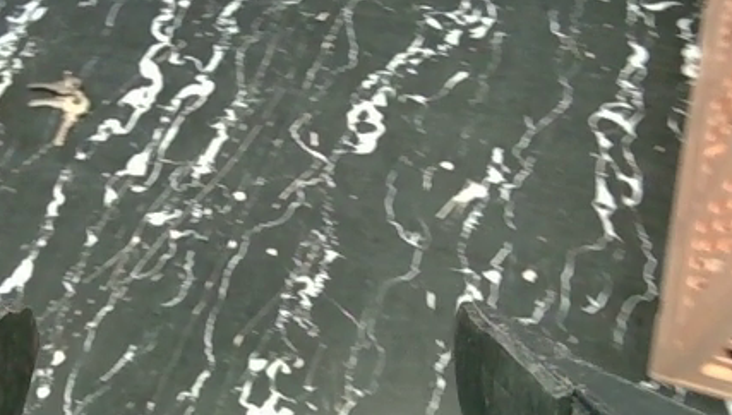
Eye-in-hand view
Which object lies further away from the lens, the spot at (335, 168) or the spot at (175, 21)?
The spot at (175, 21).
Which object lies further away from the lens, the spot at (246, 345) or the spot at (143, 71)?
The spot at (143, 71).
Which object lies further away from the lens, the spot at (300, 98) or the spot at (717, 297)?
The spot at (300, 98).
Any idea how far the spot at (335, 168) is from the spot at (143, 71)? In centimetres, please.
17.6 centimetres.
I'm checking: the spot at (446, 19) further than 80 centimetres from the camera?
No.
What is the true 3D distance from the spot at (300, 98) to the spot at (717, 297)? In centimetres, please.
29.9 centimetres.
Estimate, in the real 3D scene, the distance from the spot at (246, 345) to the spot at (446, 19). In centimetres, please.
28.3 centimetres.
